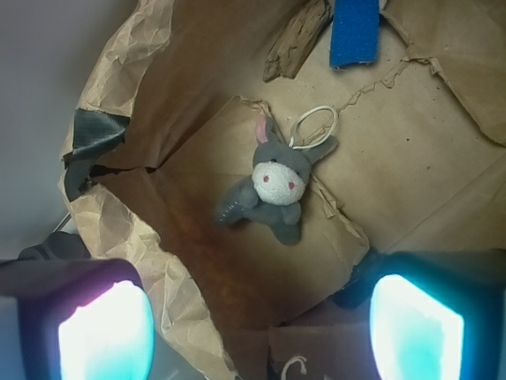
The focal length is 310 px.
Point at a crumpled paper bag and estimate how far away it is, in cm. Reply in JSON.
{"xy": [133, 84], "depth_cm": 14.9}
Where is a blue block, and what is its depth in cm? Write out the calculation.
Position in the image: (354, 7)
Endpoints: (334, 7), (379, 11)
Span in the image = √((379 - 334)² + (11 - 7)²) = 45 px
True span ≈ 2.7 cm
Distance = focal length · true span / span in the image = 310 · 2.7 / 45 = 18.6 cm
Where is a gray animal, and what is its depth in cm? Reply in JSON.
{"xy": [273, 185], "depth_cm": 18.3}
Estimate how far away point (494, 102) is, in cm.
17.9
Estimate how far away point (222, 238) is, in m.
0.229
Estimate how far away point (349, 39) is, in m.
0.185
